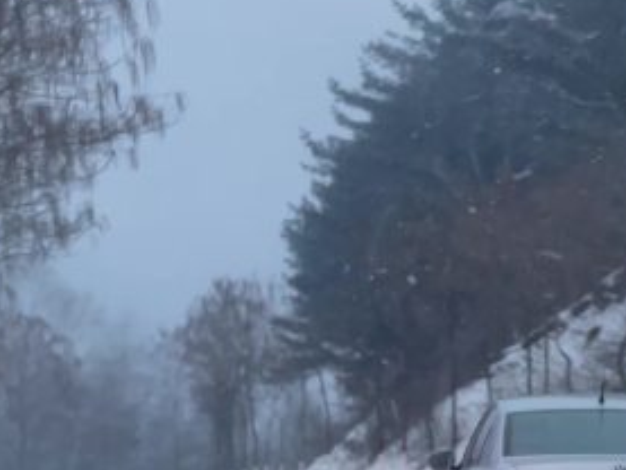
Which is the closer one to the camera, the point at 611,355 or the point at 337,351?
the point at 611,355

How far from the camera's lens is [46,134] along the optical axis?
24844 millimetres

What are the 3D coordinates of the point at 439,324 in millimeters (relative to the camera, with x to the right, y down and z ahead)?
(3101, 2189, 51305)

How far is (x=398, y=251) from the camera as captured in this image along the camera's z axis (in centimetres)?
5123

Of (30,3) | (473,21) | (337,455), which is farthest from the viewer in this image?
(337,455)

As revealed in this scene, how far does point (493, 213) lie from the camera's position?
42.2m

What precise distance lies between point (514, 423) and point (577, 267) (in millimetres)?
24811

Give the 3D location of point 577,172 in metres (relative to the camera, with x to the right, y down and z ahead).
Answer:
(5.07, -1.20, 40.01)

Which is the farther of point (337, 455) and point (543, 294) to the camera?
point (337, 455)

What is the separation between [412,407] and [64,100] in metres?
32.9

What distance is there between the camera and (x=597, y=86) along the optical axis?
45507 millimetres

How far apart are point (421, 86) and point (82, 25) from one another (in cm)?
3475

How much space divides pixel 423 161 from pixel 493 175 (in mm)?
3317

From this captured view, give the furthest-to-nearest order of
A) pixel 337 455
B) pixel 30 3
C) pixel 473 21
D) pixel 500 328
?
pixel 337 455 → pixel 473 21 → pixel 500 328 → pixel 30 3

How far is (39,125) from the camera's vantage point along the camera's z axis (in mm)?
24852

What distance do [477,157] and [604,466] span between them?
4337 centimetres

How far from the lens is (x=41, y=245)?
104 ft

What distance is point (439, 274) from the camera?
47.5 metres

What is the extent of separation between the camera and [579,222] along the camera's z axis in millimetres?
38152

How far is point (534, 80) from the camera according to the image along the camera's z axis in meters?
49.8

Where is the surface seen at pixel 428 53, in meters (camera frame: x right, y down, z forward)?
(3.27, -5.17, 59.58)

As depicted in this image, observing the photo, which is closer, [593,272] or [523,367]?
[593,272]

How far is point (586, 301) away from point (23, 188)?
1691 cm
